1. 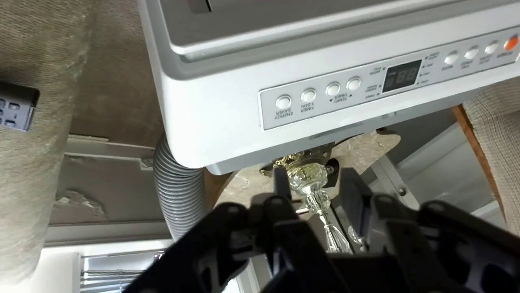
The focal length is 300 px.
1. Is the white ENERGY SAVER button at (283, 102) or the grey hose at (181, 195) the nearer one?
The white ENERGY SAVER button
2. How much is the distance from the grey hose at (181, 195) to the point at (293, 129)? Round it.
22 inches
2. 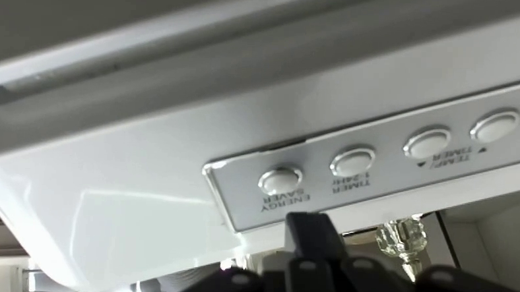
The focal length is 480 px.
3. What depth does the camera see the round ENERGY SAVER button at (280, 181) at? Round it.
7 inches
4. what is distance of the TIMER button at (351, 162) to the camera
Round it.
7 inches
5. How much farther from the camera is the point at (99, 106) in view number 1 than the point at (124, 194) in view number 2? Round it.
40 inches
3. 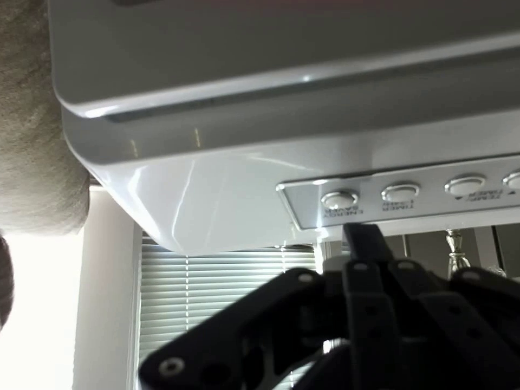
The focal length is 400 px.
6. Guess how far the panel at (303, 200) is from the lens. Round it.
7 inches
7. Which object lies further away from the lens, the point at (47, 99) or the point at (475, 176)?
The point at (47, 99)
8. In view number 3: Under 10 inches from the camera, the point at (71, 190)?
No
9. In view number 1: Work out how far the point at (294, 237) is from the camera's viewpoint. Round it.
4 inches
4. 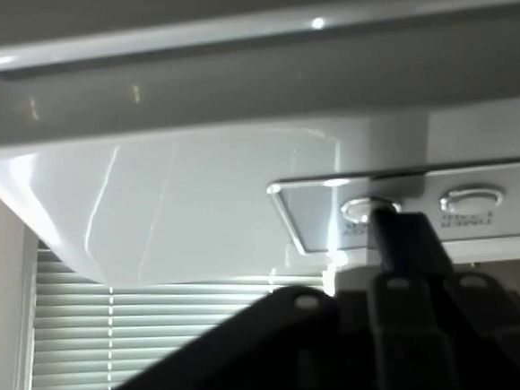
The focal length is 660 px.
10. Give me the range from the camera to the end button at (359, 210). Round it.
7 inches
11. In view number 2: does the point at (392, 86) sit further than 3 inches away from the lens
Yes
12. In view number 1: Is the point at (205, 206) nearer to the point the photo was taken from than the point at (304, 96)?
No
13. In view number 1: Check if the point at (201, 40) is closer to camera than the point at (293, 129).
Yes
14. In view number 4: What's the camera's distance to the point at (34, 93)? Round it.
6 inches
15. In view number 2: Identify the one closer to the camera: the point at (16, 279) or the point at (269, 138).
The point at (269, 138)
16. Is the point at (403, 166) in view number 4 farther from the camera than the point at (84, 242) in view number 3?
No
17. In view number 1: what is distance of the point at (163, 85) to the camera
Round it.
10 inches
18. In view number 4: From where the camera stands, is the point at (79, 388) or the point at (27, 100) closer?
The point at (27, 100)
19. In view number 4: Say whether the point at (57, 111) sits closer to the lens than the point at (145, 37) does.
No
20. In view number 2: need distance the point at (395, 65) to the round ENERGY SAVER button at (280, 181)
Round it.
2 inches
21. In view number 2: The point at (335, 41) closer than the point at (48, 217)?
Yes
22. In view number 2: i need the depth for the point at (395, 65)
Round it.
6 inches
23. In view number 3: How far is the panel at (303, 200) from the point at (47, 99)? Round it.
14 inches
